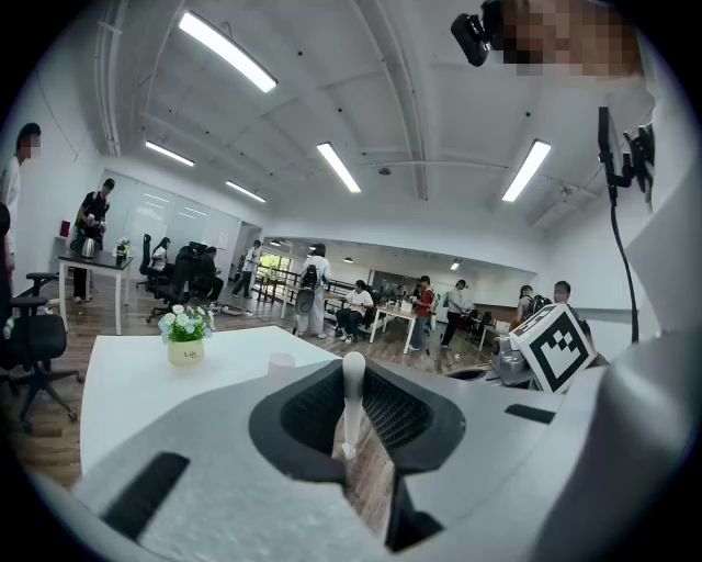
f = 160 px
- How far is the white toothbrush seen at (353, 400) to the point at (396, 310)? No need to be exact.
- 3.4 meters
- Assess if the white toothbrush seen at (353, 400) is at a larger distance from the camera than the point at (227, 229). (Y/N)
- N
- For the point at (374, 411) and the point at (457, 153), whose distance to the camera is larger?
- The point at (457, 153)
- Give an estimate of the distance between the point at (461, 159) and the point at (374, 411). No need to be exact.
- 3.4 meters
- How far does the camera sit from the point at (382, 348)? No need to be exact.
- 3.0 meters
